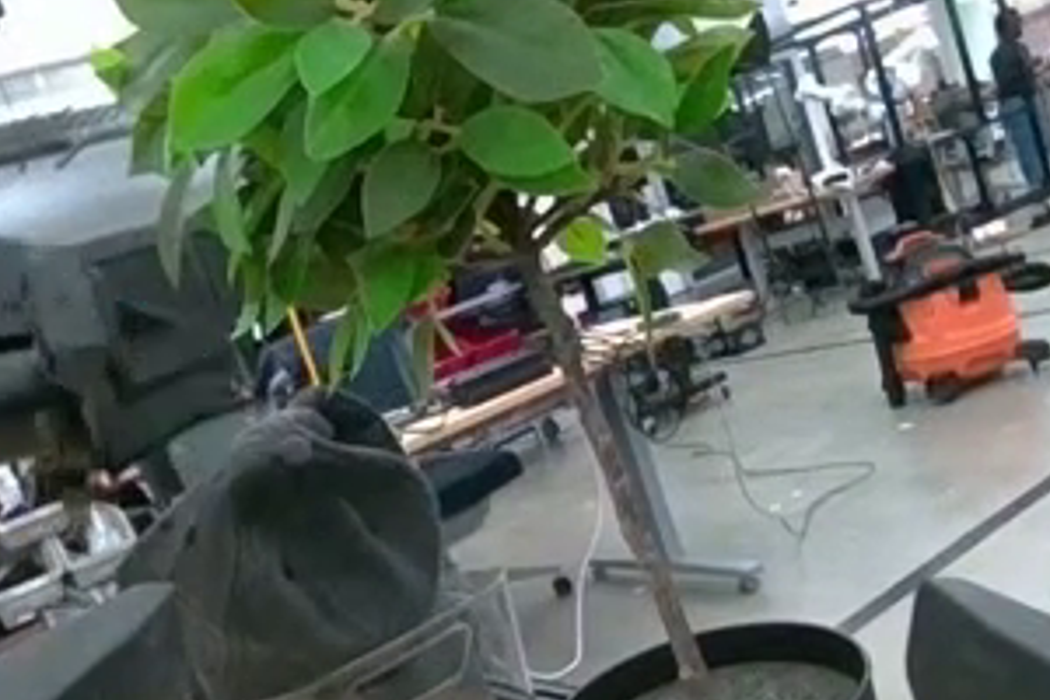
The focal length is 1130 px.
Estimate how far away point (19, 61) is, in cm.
483.7
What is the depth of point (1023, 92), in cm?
519.2
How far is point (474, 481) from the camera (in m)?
3.644
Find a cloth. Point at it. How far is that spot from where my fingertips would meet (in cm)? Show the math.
Where the fingertips would meet: at (542, 631), depth ~ 10.9 cm
Cloth: at (292, 547), depth ~ 66.6 cm
Forward = object depth - fingertip depth = 66.6 - 10.9 = 55.7 cm
Right of the fingertips ~ -9.3 cm
Down from the fingertips ~ 4.6 cm
Distance = sqrt(forward**2 + right**2 + down**2) = sqrt(55.7**2 + (-9.3)**2 + 4.6**2) = 56.7 cm
